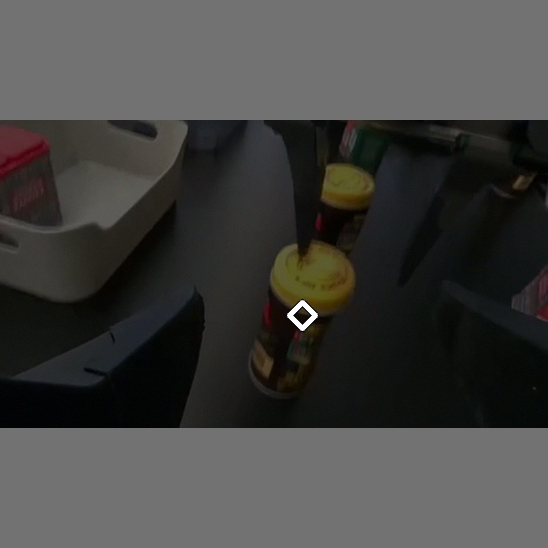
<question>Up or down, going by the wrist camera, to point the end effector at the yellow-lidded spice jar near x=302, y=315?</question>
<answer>down</answer>
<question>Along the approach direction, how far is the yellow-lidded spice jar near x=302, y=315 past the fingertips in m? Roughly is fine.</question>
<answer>0.08</answer>
